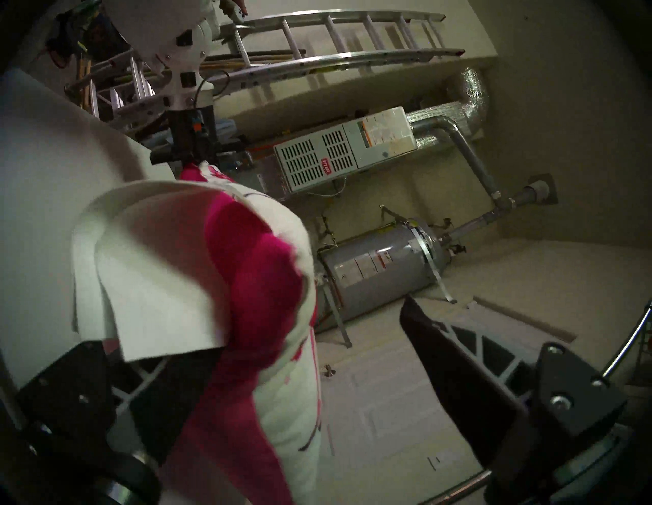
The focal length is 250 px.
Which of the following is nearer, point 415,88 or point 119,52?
point 119,52

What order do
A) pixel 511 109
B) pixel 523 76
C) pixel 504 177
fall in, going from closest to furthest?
1. pixel 523 76
2. pixel 511 109
3. pixel 504 177

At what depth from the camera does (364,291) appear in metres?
1.96

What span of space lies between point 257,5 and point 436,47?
4.400ft

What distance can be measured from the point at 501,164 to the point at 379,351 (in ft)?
7.34

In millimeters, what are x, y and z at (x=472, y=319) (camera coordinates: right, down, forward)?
(996, 490, 1549)

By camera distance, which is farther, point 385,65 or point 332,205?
point 332,205

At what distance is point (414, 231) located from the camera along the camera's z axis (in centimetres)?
206.1

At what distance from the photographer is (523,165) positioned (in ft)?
6.78

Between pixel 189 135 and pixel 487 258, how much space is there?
2.70m

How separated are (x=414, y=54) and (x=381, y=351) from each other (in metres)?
2.12

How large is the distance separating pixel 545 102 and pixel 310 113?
1957mm

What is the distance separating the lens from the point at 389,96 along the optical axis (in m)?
2.17

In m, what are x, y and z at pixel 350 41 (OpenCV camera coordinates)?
(0.204, -1.497, 1.622)

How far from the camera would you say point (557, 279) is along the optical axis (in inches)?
57.47

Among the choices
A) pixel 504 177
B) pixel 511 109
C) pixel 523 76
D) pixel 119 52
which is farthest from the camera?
pixel 504 177

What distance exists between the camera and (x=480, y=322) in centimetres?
148.0

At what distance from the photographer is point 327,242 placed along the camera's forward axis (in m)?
2.32

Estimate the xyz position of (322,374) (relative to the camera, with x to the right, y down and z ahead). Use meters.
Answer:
(-0.003, 0.849, 1.576)

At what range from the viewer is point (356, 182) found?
2437 mm

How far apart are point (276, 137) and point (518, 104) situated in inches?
86.52

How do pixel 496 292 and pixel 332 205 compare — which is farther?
pixel 332 205

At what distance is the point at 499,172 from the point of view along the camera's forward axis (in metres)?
2.38
